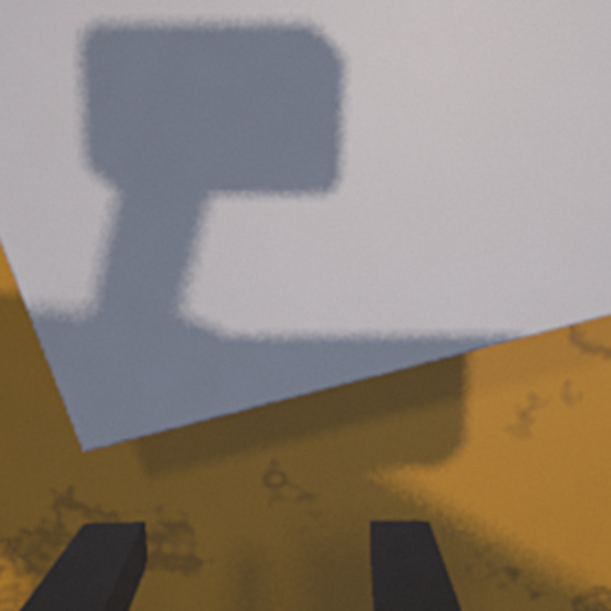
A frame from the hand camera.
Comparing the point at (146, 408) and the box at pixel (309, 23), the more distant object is the point at (146, 408).
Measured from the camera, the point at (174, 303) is 134 mm away.
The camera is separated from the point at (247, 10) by 116 mm.
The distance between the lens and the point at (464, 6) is 114 mm.
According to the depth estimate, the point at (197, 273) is 132 mm from the camera.
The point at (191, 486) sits 193 mm from the camera.
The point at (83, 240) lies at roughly 131 mm from the camera.
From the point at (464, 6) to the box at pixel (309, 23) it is 26 mm.
